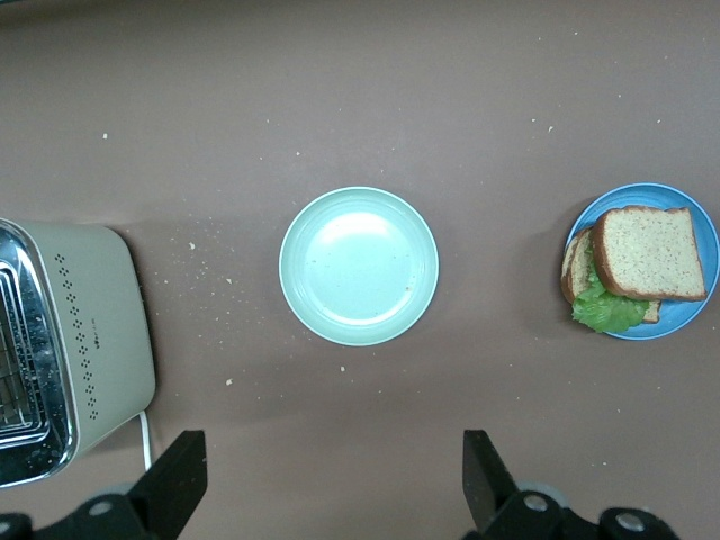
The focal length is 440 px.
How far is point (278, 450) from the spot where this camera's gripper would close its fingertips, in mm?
463

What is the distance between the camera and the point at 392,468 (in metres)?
0.584

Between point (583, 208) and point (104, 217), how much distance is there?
0.619m

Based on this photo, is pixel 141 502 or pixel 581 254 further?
pixel 581 254

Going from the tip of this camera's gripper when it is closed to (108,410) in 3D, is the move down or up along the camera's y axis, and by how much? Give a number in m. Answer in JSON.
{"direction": "down", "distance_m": 0.079}

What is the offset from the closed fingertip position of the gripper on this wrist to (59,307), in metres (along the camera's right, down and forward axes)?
(-0.272, -0.032, 0.236)

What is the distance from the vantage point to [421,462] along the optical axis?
1.915 ft

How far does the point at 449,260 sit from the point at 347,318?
0.500ft

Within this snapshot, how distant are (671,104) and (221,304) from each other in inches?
24.88

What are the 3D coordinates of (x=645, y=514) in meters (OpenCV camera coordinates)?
(0.063, 0.053, 0.096)

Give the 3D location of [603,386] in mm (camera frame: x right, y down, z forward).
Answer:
(320, 149, 577)

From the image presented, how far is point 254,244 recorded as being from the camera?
0.562 metres

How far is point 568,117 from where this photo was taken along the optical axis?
552 mm

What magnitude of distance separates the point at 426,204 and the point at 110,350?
404 millimetres

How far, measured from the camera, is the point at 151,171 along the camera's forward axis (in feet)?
1.820

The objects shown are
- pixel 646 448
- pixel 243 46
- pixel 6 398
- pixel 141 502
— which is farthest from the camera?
pixel 646 448

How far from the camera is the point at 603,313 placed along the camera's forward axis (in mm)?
508

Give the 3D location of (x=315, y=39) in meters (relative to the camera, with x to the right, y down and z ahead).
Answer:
(-0.060, -0.295, 0.544)

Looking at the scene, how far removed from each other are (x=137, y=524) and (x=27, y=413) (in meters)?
0.404

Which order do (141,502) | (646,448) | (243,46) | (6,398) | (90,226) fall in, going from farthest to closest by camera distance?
(646,448)
(243,46)
(90,226)
(6,398)
(141,502)

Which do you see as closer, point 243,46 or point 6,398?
point 6,398

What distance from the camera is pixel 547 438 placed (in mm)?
582

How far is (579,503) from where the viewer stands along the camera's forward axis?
588mm

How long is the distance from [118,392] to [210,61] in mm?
410

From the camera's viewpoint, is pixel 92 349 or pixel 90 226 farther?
pixel 90 226

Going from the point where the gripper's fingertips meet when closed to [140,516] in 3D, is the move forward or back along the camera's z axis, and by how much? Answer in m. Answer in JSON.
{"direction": "back", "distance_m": 0.056}

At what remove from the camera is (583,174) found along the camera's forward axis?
21.94 inches
